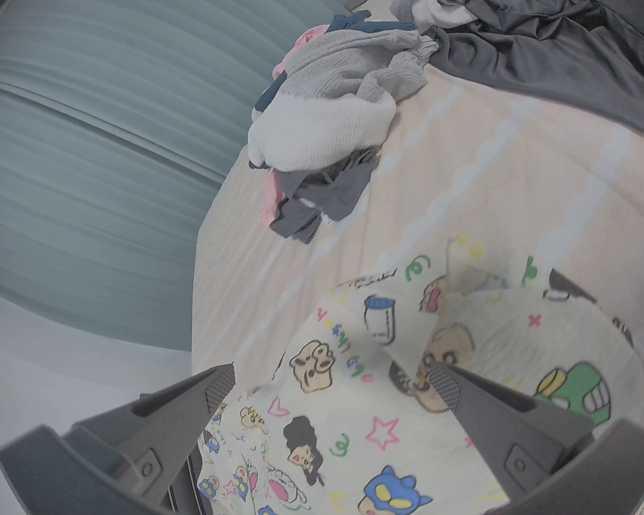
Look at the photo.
What's nearer the camera in this picture, the spot at pixel (515, 312) or the spot at pixel (362, 448)?
1) the spot at pixel (362, 448) 2) the spot at pixel (515, 312)
2

Out of the spot at pixel (503, 326) and the spot at pixel (301, 192), which is closer in?
1) the spot at pixel (301, 192) 2) the spot at pixel (503, 326)
2

Need to know the nearer one: the spot at pixel (260, 248) or the spot at pixel (396, 284).
1) the spot at pixel (396, 284) 2) the spot at pixel (260, 248)
1

For this image, determine the depth of the spot at pixel (262, 411).
1) 34.3 cm 2) 8.6 cm 3) 17.2 cm
3

The spot at pixel (396, 284) is how far from the spot at pixel (503, 326)?
1) 6.9 cm 2) 3.4 cm 3) 4.9 cm
1

How long would a straight line from the spot at pixel (362, 448) to the spot at pixel (260, 248) be?
1) 8.8 cm 2) 16.3 cm 3) 30.3 cm 4) 56.4 cm
3

